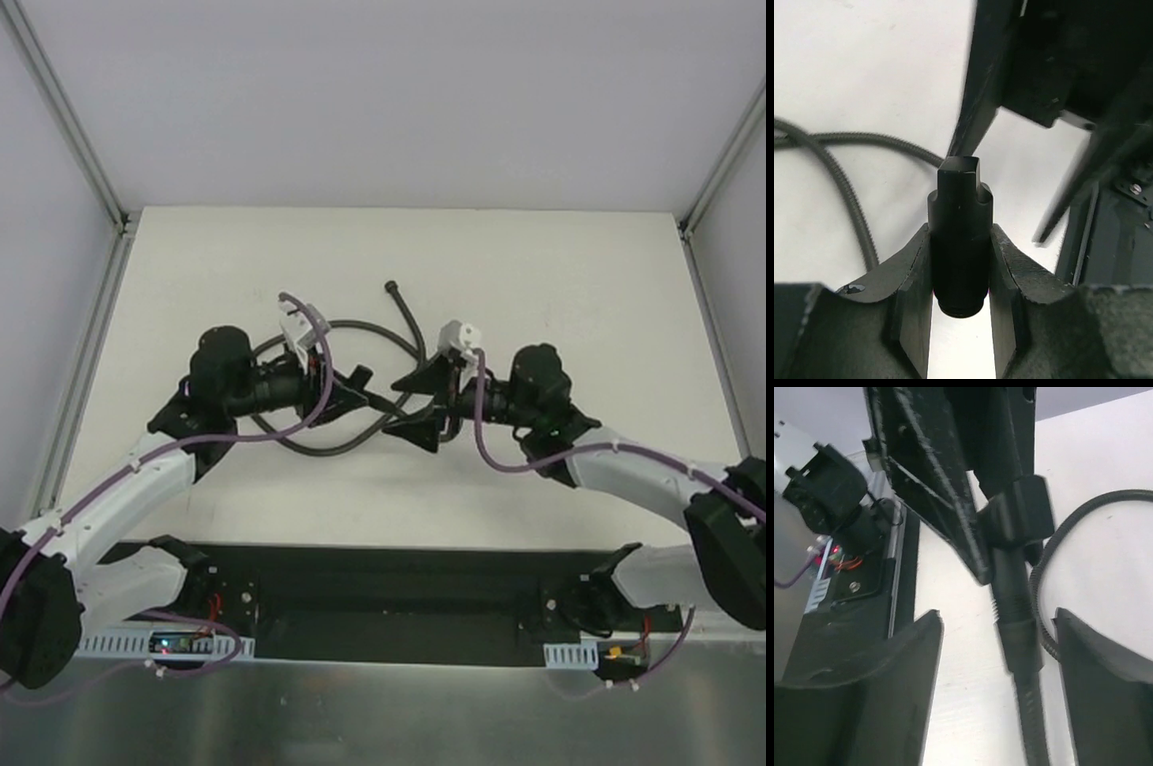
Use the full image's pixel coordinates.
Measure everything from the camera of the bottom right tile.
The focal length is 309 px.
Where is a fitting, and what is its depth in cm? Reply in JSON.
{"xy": [1021, 514], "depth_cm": 12.0}
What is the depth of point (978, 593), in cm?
38.5
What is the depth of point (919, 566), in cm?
43.9
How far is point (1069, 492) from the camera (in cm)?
45.6
